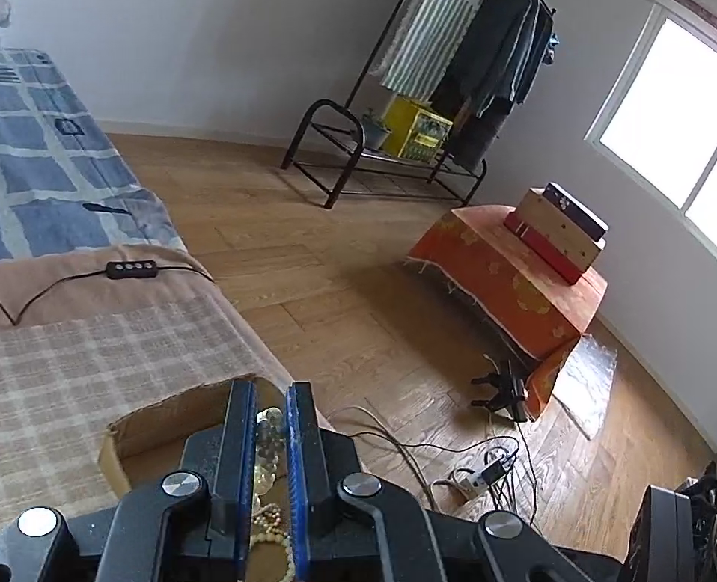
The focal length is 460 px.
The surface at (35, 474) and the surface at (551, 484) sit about one hundred thirty-two centimetres from each other.
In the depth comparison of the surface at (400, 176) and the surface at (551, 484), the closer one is the surface at (551, 484).
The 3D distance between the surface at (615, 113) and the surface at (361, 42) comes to one hundred ninety-one centimetres.
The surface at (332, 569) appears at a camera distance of seven centimetres.
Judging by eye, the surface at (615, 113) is two hundred seventy-one centimetres from the camera.
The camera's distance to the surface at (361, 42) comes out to two hundred eight centimetres.
